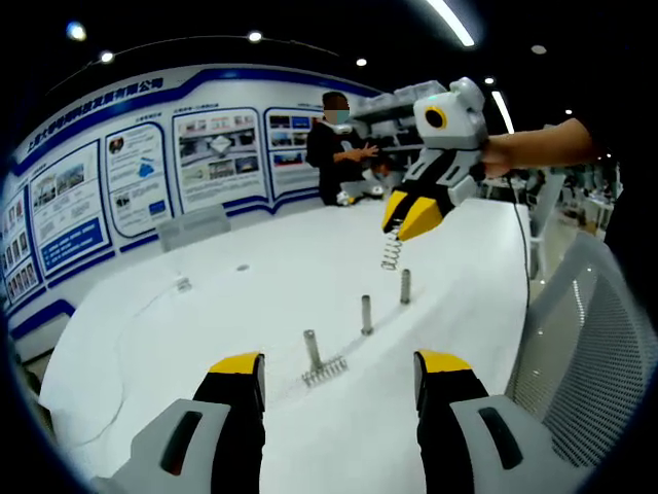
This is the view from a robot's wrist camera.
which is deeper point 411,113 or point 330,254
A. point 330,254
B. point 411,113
B.
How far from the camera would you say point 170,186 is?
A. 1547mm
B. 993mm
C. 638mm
A.
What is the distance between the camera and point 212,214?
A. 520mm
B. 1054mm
B.
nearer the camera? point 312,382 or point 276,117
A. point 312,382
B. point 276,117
A.
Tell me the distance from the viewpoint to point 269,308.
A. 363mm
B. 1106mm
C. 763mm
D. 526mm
A.
